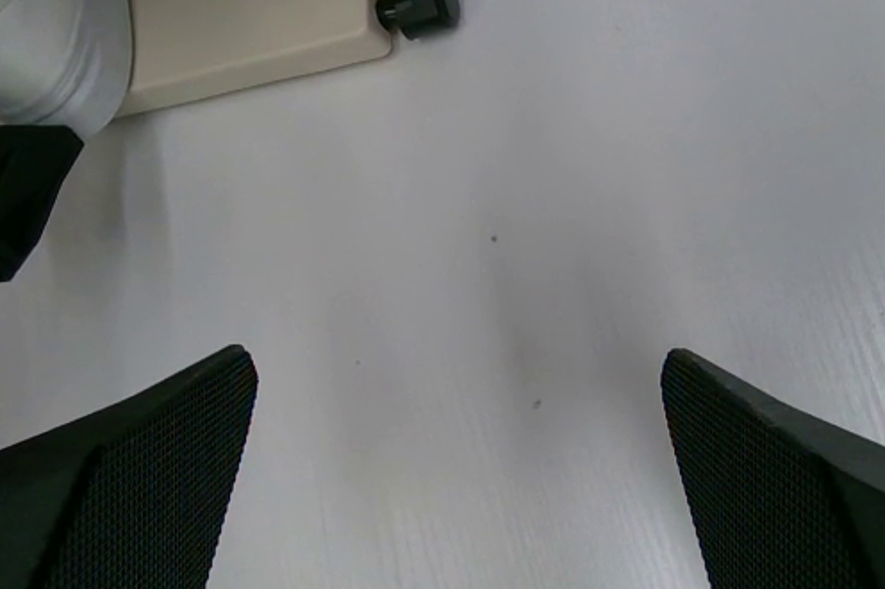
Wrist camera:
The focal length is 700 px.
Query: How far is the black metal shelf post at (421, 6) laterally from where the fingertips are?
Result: 1.7cm left
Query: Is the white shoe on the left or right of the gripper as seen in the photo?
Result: Left
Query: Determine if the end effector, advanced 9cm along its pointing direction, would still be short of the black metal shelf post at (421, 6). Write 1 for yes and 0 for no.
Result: 1
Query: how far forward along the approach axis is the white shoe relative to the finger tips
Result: Approx. 19.7cm
